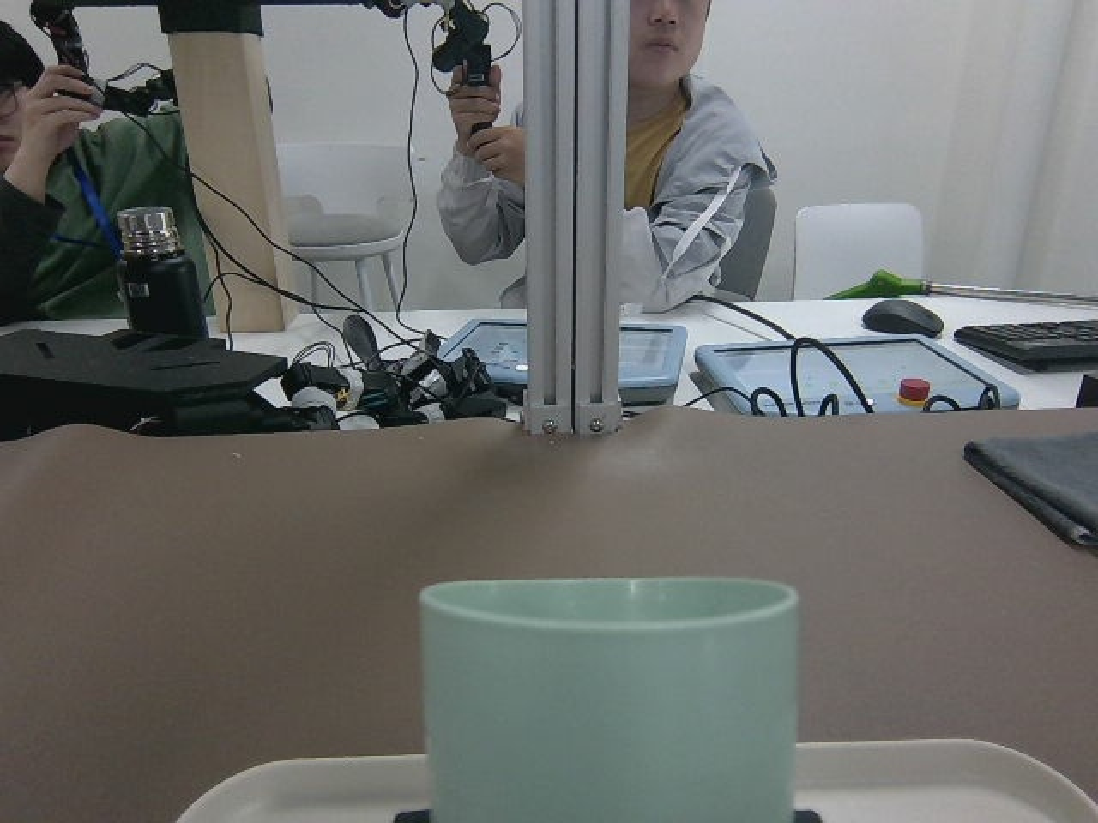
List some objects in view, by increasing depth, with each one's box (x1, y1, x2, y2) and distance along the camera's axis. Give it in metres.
1. white tray: [178, 741, 1098, 823], 0.285 m
2. gray cloth: [964, 432, 1098, 547], 0.472 m
3. black thermos bottle: [117, 207, 209, 338], 0.747 m
4. red emergency stop button: [899, 377, 930, 405], 0.787 m
5. blue tablet device: [695, 334, 1021, 415], 0.875 m
6. blue tablet device: [439, 319, 686, 405], 0.933 m
7. black keyboard: [954, 319, 1098, 370], 0.976 m
8. black computer mouse: [863, 298, 944, 338], 1.094 m
9. white chair: [793, 202, 923, 298], 1.898 m

